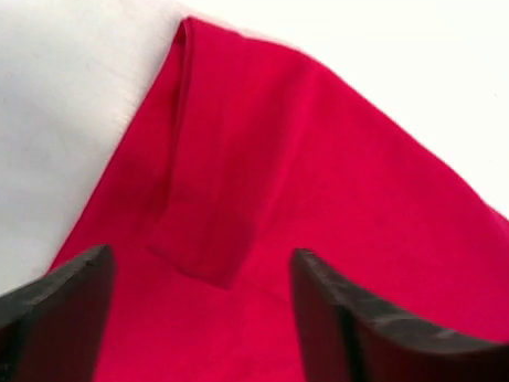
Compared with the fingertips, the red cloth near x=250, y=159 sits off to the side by 2.0cm to the right.
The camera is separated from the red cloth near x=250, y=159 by 19.7cm.
